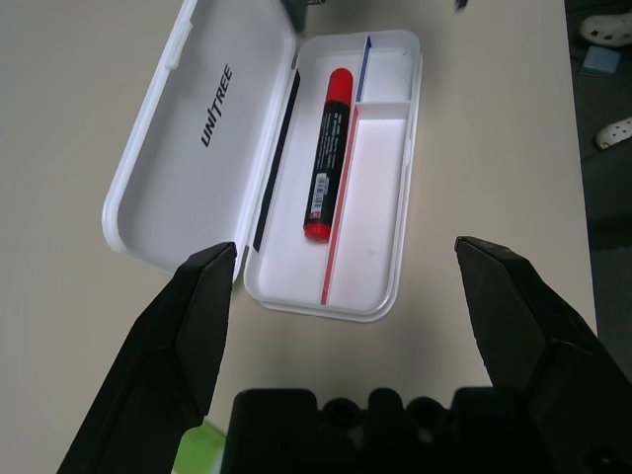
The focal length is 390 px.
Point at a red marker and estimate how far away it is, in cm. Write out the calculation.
Position in the image: (334, 125)
Edges: (317, 152), (344, 157)
Apparent size = sqrt((344 - 317)^2 + (157 - 152)^2) = 27 px
Actual size: about 1.7 cm
Depth = focal length * actual size / apparent size = 390 * 1.7 / 27 = 24.6 cm
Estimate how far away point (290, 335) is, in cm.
21.9
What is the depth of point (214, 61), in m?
0.21
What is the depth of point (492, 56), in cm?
25.8
